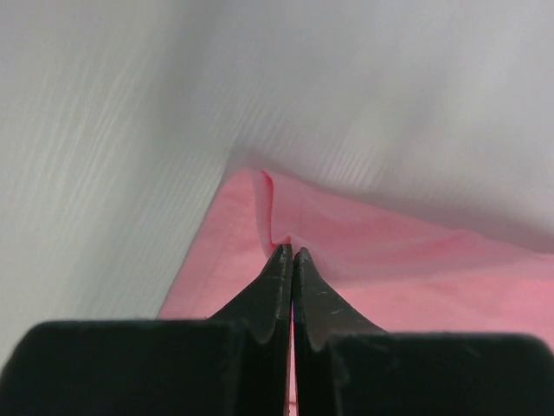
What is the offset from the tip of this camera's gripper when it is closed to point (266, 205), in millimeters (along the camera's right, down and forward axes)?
(-12, -21, 74)

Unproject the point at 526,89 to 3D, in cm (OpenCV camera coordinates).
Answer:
(15.7, -7.4, 22.6)

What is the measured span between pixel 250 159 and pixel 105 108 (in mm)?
79

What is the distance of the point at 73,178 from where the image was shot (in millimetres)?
201

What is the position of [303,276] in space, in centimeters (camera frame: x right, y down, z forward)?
(0.8, 2.0, 10.9)

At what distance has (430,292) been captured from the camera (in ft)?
0.877

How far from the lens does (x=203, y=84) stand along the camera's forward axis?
0.644ft

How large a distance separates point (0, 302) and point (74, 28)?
0.157 metres

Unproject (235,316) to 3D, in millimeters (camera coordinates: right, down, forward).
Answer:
(-9, 23, 81)

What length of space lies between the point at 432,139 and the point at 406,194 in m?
0.037

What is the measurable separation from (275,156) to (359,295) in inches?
4.52

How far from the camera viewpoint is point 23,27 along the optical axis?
0.176 metres

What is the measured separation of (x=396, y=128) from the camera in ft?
0.725

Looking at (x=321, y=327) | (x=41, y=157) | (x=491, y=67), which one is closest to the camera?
(x=321, y=327)

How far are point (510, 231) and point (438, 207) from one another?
65 millimetres

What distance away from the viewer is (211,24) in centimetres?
18.8

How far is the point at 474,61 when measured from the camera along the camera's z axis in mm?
215

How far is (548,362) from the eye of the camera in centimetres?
3.1

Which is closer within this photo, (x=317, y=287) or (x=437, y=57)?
(x=317, y=287)

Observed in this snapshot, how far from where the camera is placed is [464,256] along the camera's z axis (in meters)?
0.258

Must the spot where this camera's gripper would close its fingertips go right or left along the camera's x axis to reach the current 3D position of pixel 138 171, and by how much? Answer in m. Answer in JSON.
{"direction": "left", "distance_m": 0.080}

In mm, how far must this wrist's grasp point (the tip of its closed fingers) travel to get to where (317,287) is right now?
49

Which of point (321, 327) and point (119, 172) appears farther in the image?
point (119, 172)

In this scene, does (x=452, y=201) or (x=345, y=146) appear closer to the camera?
(x=345, y=146)

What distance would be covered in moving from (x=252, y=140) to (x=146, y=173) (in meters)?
0.060

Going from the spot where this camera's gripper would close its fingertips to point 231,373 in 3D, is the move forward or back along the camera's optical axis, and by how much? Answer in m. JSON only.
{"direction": "back", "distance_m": 0.114}

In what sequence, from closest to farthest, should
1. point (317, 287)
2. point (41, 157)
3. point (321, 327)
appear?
point (321, 327), point (317, 287), point (41, 157)
